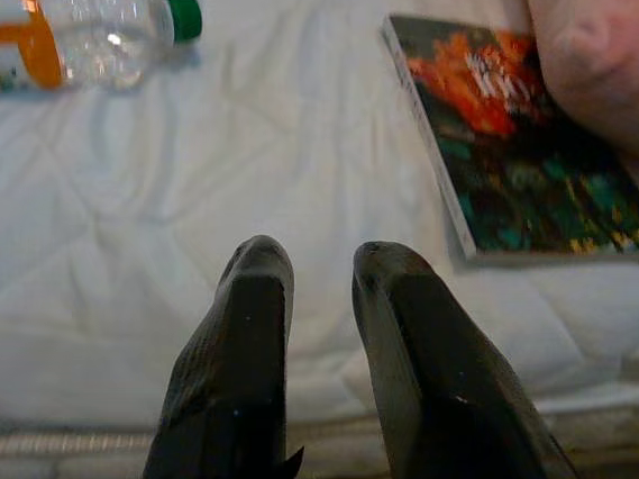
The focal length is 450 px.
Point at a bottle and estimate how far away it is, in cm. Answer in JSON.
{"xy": [3, 33], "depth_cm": 23.6}
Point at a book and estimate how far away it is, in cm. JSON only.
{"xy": [532, 186], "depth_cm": 28.2}
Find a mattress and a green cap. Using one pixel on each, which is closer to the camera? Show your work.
Mattress: pixel (91, 210), depth ≈ 22.3 cm
Green cap: pixel (183, 5), depth ≈ 27.2 cm
Comparison: 22.3 < 27.2
Closer to the camera: mattress
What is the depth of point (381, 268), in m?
0.082
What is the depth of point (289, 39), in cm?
31.3
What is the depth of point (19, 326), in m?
0.209
